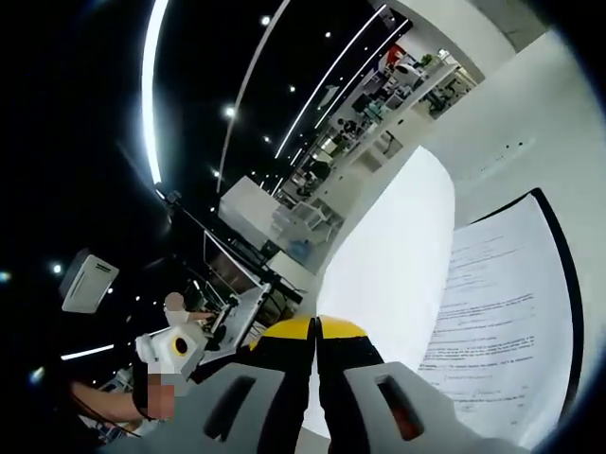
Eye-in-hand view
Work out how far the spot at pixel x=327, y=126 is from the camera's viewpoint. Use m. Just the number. 4.985
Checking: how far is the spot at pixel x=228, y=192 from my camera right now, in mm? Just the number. 4558
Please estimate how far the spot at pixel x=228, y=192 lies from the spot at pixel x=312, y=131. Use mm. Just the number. 2795
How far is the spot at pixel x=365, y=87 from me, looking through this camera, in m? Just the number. 3.785
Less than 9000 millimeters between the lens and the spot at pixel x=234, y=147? yes
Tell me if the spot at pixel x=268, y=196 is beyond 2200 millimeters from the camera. yes
